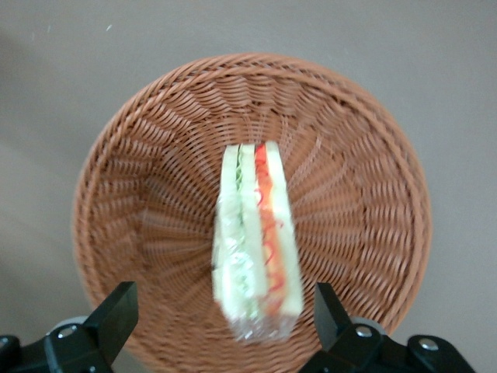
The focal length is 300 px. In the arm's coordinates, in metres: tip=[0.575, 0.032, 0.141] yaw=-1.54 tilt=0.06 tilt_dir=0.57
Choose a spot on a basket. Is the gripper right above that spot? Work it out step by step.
Basket: pixel (140, 179)
Spot straight below the gripper: (231, 273)
Error right in the image: about -0.093 m
Error up in the image: about 0.050 m
Image right, in the arm's axes = (cos(yaw), sin(yaw)) = (cos(-1.54), sin(-1.54)) = (0.031, -1.000)
Image up, in the arm's axes = (-sin(yaw), cos(yaw)) = (1.000, 0.031)
Move = error right * image right + error up * image up = -0.093 * (0.031, -1.000) + 0.050 * (1.000, 0.031) = (0.047, 0.095) m
Goal = tip + move = (0.575, 0.032) + (0.047, 0.095) = (0.622, 0.127) m
Length of the move = sqrt(0.047^2 + 0.095^2) = 0.106 m
Lined up (within 0.02 m)? 0.106 >= 0.02, so no
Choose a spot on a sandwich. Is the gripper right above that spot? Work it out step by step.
Sandwich: pixel (256, 240)
Spot straight below the gripper: (231, 273)
Error right in the image: about 0.014 m
Error up in the image: about 0.016 m
Image right, in the arm's axes = (cos(yaw), sin(yaw)) = (cos(-1.54), sin(-1.54)) = (0.031, -1.000)
Image up, in the arm's axes = (-sin(yaw), cos(yaw)) = (1.000, 0.031)
Move = error right * image right + error up * image up = 0.014 * (0.031, -1.000) + 0.016 * (1.000, 0.031) = (0.016, -0.014) m
Goal = tip + move = (0.575, 0.032) + (0.016, -0.014) = (0.591, 0.018) m
Length of the move = sqrt(0.016^2 + (-0.014)^2) = 0.021 m
Lined up (within 0.02 m)? 0.021 >= 0.02, so no
